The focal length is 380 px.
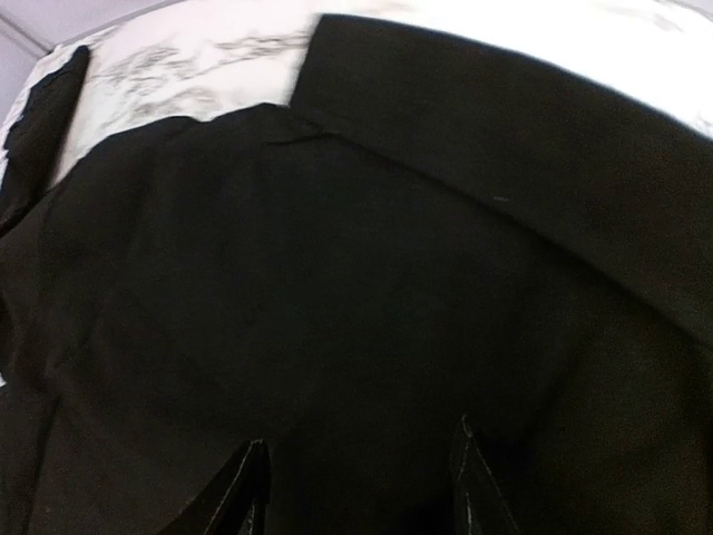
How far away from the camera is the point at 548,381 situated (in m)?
0.088

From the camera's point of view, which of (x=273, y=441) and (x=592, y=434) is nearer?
(x=592, y=434)

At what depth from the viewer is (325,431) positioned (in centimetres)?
10.7

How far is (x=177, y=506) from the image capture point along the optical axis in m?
0.115

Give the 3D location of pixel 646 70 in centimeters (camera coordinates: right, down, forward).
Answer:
(12.5, -8.1, 11.2)

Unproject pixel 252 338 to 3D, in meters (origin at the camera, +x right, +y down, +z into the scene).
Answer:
(-0.033, 0.025, 0.127)

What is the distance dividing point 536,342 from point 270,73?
171mm

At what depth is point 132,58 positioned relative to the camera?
0.812 feet

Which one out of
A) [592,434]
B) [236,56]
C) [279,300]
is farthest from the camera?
[236,56]

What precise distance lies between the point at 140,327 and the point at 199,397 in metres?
0.047

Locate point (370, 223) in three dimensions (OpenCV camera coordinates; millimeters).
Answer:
(7, -13, 119)

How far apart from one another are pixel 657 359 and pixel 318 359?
0.098m

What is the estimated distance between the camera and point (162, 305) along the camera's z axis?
0.147 meters

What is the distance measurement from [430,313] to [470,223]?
0.092 feet

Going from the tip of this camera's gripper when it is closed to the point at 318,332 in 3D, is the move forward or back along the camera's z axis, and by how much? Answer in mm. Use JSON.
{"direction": "forward", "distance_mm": 25}

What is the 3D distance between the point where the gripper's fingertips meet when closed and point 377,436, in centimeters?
1.1

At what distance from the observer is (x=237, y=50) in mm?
194

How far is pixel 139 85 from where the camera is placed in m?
0.225

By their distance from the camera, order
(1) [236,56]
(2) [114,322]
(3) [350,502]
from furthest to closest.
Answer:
(1) [236,56] → (2) [114,322] → (3) [350,502]

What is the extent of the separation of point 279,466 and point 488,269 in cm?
8.7

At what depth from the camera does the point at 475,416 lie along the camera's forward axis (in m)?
0.094

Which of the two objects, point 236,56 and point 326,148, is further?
point 236,56

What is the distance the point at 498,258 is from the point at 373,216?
0.040m

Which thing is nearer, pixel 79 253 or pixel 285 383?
pixel 285 383

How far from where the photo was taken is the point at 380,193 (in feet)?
0.390

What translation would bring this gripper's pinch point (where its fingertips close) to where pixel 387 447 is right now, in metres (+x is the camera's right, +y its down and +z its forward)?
(0.010, 0.000, 0.006)

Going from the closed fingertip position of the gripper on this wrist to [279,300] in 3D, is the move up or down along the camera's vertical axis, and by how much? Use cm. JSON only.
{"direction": "up", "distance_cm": 4.0}
